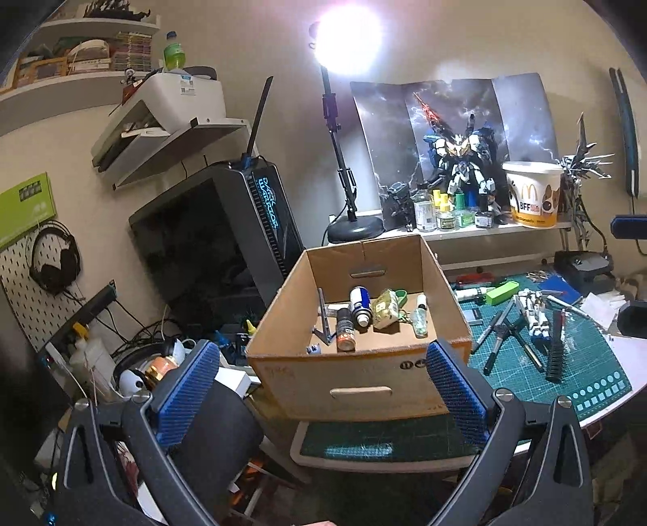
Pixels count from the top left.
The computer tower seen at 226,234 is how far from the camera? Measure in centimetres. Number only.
55.4
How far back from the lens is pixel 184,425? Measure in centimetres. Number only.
6.8
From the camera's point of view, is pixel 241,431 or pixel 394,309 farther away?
pixel 394,309
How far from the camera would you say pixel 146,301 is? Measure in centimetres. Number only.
76.1
